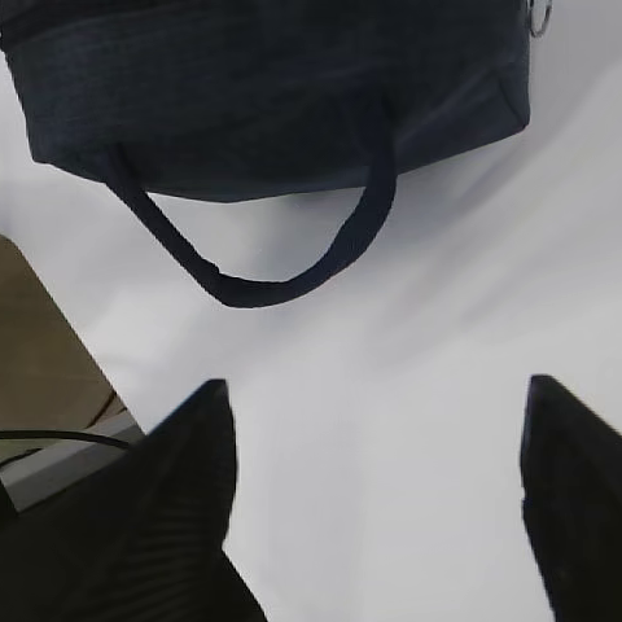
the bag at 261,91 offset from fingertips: 0.04 m to the left, 0.04 m up, 0.17 m forward.
